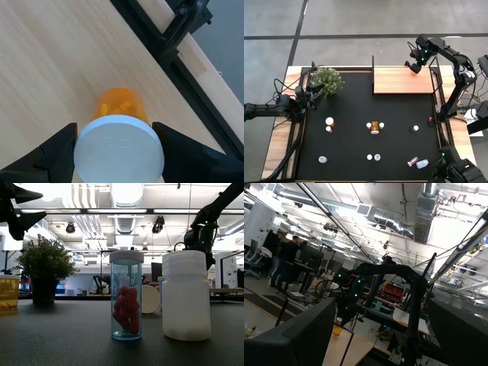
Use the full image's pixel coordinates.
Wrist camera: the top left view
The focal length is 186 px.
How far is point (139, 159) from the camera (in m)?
0.087
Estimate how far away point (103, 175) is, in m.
0.092
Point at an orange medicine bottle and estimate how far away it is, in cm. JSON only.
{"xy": [118, 105], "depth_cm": 14.4}
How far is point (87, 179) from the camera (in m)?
0.093
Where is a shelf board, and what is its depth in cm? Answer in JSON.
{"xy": [6, 74], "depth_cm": 16.6}
